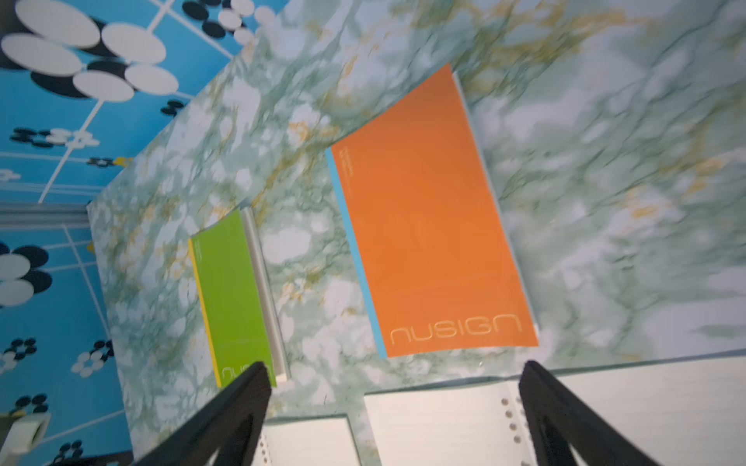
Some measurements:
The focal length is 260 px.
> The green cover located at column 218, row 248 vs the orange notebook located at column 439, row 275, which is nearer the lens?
The orange notebook, by the look of it.
